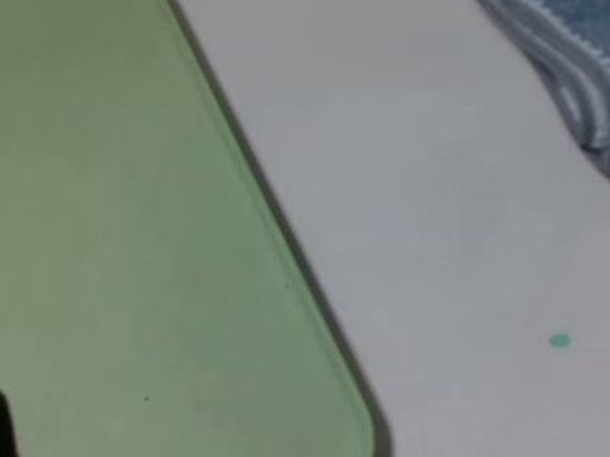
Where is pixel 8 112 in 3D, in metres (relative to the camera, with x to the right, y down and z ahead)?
(-0.157, -0.062, 0.530)

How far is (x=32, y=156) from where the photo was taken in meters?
0.514

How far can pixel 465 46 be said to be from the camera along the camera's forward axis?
50.0 cm

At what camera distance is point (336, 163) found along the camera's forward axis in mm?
481

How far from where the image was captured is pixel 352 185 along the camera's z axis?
0.474m

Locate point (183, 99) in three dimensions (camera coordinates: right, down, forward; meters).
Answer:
(-0.063, -0.068, 0.514)

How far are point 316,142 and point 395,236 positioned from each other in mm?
69

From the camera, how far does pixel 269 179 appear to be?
0.484 m

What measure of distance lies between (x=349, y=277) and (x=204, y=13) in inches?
7.32

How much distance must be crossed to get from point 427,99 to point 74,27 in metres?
0.205

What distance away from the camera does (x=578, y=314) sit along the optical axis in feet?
1.385

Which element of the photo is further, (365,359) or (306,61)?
(306,61)

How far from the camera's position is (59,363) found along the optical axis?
0.455m

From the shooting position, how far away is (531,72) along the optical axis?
485 millimetres

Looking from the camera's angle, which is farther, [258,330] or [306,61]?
[306,61]

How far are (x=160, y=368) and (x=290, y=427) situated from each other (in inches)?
2.67

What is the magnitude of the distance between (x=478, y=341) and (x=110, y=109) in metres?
0.232

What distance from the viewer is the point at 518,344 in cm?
42.1

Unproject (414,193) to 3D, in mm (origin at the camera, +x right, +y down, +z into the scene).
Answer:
(53, -17, 465)

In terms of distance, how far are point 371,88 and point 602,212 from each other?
0.135 metres
